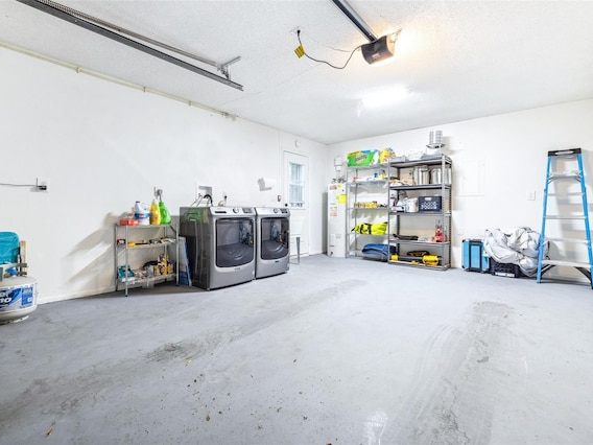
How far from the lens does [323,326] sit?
2431 millimetres

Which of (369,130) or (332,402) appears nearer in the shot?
(332,402)

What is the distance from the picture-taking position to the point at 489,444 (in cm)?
117

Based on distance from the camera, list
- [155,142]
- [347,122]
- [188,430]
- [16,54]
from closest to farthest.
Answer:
1. [188,430]
2. [16,54]
3. [155,142]
4. [347,122]

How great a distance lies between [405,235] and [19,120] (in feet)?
18.8

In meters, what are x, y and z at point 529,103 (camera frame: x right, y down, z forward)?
(3.45, -1.75, 4.23)

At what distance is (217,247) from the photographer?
12.2 ft

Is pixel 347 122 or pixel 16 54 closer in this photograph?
pixel 16 54

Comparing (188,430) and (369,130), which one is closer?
(188,430)

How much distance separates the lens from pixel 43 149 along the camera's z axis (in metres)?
3.10

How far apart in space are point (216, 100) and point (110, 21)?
1802 mm

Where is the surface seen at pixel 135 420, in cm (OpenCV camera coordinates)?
(-74, 90, 134)

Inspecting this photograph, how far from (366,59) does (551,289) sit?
3.56 metres

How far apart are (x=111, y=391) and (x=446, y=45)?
3.74 meters

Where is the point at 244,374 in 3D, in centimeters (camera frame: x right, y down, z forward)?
(-30, 89, 171)

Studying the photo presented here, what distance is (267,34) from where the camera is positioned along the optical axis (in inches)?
103

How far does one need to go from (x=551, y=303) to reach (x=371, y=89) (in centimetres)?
320

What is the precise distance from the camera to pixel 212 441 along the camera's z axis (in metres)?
1.20

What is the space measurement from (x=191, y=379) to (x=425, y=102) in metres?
4.46

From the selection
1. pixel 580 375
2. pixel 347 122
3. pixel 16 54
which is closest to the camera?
pixel 580 375

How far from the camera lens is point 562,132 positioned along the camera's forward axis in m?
4.21

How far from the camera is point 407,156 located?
5.32 meters

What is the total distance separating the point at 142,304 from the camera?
308cm
